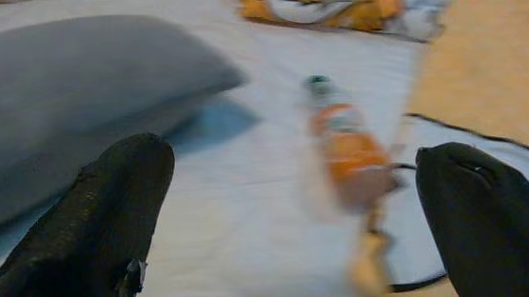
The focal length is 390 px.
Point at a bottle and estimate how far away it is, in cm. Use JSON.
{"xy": [359, 166], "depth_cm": 34.5}
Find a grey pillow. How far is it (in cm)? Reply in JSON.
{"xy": [49, 93], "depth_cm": 35.6}
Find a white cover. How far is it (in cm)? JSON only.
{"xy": [253, 248], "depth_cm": 35.7}
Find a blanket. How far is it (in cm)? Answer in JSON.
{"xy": [490, 89], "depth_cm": 43.4}
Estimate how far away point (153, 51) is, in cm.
41.4
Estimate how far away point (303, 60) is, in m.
0.621
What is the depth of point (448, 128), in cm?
40.3
